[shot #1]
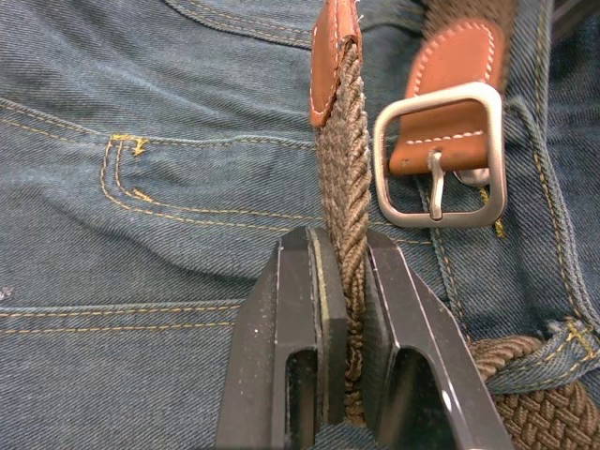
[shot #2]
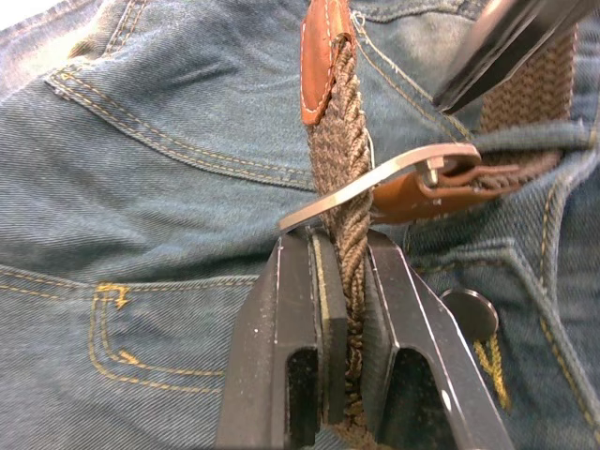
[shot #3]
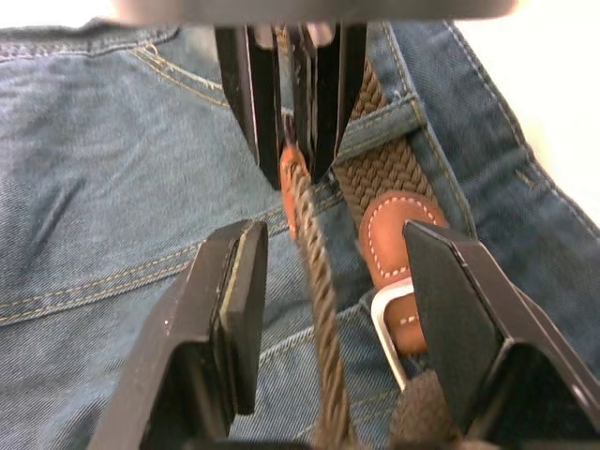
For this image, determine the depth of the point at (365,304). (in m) 0.146 m
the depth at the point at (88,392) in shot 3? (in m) 0.170 m
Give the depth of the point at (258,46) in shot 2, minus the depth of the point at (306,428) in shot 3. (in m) 0.076 m
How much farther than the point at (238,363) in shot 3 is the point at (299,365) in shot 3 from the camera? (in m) 0.088 m
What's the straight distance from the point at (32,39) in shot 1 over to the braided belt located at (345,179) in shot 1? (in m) 0.140 m
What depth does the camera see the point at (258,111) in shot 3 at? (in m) 0.106 m
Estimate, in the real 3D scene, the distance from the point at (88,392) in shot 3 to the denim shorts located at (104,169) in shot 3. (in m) 0.114 m
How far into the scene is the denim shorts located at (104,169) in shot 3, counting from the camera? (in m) 0.203 m
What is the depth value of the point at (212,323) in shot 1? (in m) 0.107 m
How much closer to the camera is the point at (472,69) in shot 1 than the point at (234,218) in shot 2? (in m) 0.057 m
